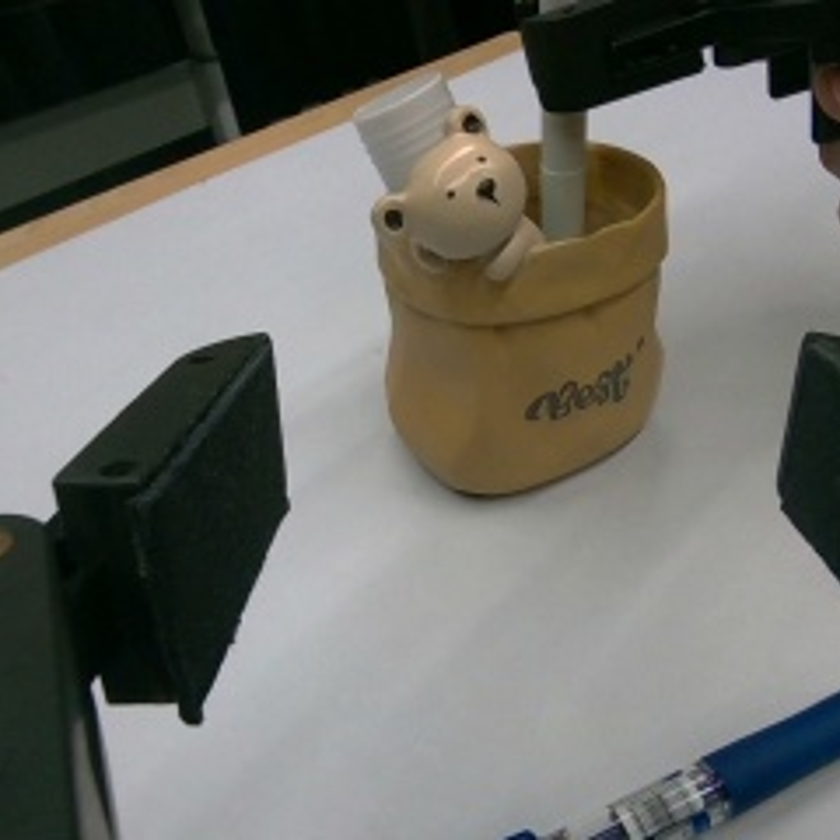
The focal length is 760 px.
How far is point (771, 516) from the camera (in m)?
0.211
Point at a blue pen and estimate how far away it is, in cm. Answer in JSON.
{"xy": [708, 792], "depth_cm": 14.6}
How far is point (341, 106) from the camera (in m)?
0.577
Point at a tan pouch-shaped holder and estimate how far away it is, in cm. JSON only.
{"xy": [523, 358], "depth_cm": 19.4}
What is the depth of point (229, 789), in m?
0.167
